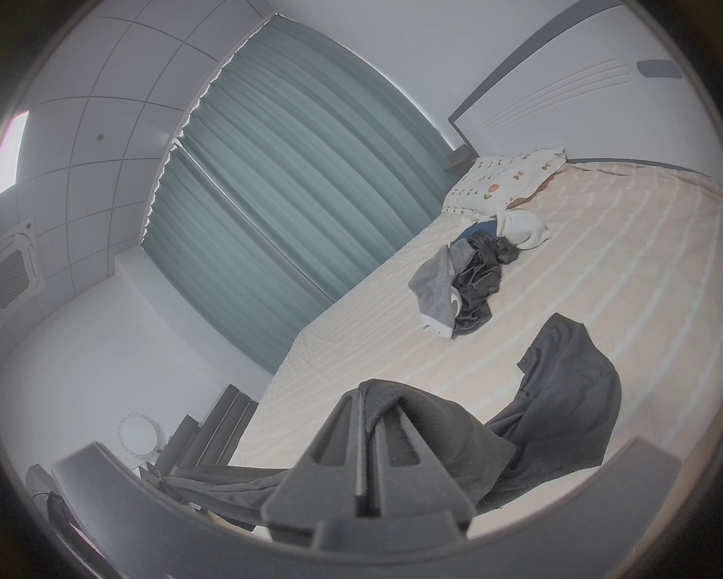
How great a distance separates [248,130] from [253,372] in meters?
2.845

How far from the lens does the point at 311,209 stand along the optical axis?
1.585 metres

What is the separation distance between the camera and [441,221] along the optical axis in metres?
1.084

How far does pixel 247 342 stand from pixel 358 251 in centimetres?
191.2

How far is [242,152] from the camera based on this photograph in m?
1.374

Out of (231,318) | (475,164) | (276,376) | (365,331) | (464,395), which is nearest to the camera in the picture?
(464,395)

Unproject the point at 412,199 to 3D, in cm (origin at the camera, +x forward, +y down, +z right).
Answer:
(149.7, -73.9, 42.3)

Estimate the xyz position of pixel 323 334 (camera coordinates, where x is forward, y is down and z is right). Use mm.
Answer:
(1206, 279, -237)

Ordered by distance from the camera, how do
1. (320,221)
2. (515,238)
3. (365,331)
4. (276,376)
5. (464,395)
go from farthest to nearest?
(320,221)
(276,376)
(365,331)
(515,238)
(464,395)

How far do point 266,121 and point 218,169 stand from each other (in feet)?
2.136

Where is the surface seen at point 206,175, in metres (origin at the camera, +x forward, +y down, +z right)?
(1.458, -1.137, -1.539)

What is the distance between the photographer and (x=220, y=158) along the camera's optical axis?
4.567ft

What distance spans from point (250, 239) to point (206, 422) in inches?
81.74

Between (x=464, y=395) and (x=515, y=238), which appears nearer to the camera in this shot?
(x=464, y=395)

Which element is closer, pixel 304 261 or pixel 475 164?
pixel 475 164

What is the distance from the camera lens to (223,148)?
134.9 centimetres

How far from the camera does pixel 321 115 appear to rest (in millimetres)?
1232

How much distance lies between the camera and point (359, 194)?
59.46 inches

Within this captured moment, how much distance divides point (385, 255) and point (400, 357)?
1293mm

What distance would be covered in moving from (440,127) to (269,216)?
1608 millimetres

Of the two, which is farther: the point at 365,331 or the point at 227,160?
the point at 227,160

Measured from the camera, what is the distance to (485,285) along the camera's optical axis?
0.434m

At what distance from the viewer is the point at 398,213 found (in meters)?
1.552
